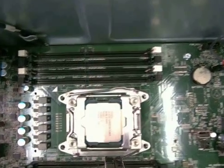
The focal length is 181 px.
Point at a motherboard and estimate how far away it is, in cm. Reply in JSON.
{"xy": [185, 110], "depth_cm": 20.7}
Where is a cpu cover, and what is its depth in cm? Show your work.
Position in the image: (102, 93)
Endpoints: (66, 121), (140, 121)
Apparent size = 140 − 66 = 74 px
Actual size ≈ 8.3 cm
Depth = focal length × actual size ÷ apparent size = 181 × 8.3 ÷ 74 = 20.3 cm
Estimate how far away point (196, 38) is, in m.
0.205
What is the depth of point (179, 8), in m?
0.141
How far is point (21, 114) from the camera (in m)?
0.209
